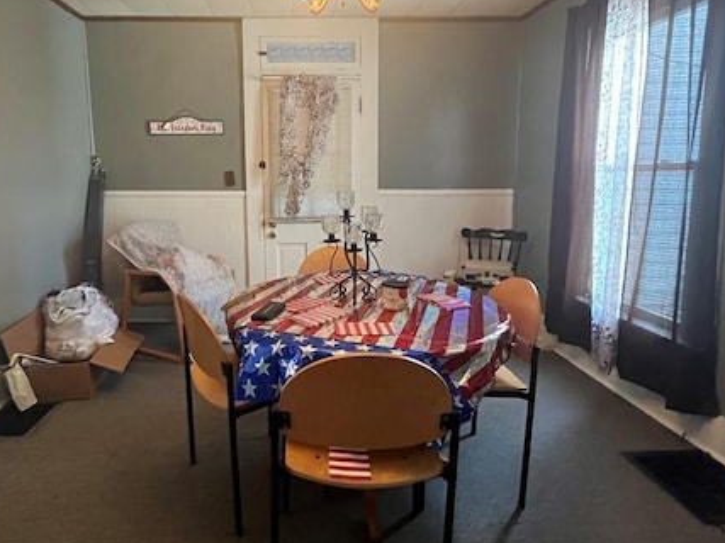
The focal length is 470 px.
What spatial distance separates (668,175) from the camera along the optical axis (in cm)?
234

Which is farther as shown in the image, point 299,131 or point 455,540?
point 299,131

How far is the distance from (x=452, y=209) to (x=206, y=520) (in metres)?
3.04

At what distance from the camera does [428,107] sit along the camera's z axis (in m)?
3.87

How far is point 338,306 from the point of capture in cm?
185

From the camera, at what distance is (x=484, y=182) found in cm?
406

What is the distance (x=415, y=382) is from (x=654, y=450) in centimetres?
168

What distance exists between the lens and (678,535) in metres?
1.87

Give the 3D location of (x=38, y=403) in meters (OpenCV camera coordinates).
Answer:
(-1.80, 0.73, 2.48)

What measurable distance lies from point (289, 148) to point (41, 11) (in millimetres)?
1940

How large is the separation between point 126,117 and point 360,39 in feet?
6.60

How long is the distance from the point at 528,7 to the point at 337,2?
1.47 m

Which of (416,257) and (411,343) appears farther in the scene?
(416,257)

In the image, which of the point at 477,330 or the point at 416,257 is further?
the point at 416,257

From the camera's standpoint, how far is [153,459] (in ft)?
6.86

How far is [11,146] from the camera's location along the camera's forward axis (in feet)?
8.05

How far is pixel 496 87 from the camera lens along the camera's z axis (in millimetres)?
3886

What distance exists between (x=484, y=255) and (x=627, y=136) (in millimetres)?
1626

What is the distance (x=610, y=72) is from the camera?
2.70 m

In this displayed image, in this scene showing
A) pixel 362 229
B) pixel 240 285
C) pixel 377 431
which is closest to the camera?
pixel 377 431

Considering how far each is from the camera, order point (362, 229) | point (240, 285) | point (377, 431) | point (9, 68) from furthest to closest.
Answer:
1. point (240, 285)
2. point (9, 68)
3. point (362, 229)
4. point (377, 431)

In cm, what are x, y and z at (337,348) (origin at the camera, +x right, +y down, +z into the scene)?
(-9, 23, 145)

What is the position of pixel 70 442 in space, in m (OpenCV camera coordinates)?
(-1.40, 0.81, 2.17)
